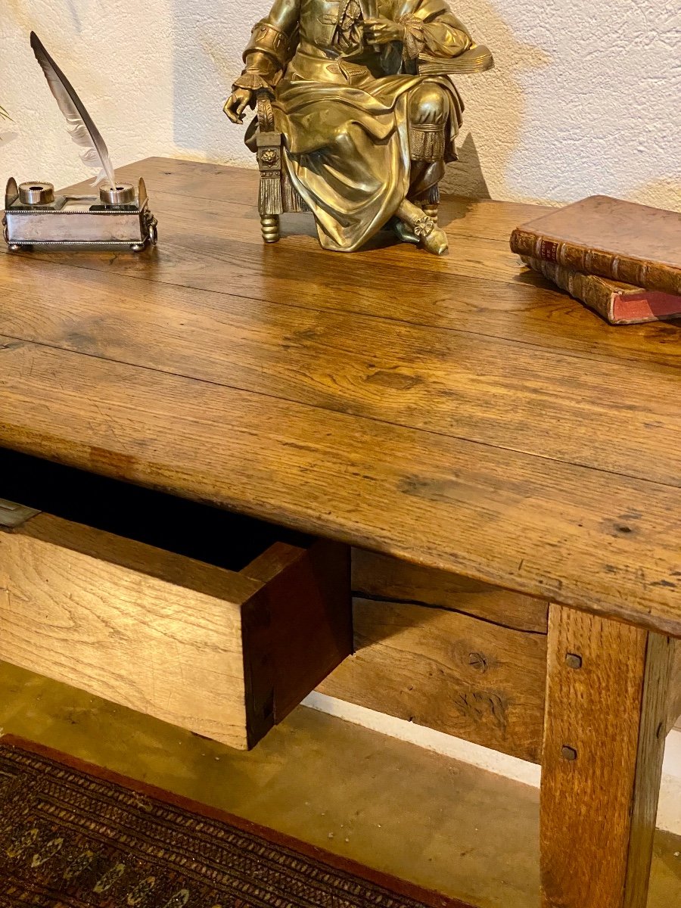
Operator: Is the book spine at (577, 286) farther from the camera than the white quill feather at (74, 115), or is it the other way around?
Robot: the white quill feather
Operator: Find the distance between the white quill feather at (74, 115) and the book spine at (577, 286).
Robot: 84 cm
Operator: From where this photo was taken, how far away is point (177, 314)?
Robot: 202 cm
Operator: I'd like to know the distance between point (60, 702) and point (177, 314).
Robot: 109 cm
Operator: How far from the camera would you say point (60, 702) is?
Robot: 285 cm
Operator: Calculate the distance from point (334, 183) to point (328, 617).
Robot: 71 cm
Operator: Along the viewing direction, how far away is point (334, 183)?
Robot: 219 cm
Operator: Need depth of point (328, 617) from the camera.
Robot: 177 cm
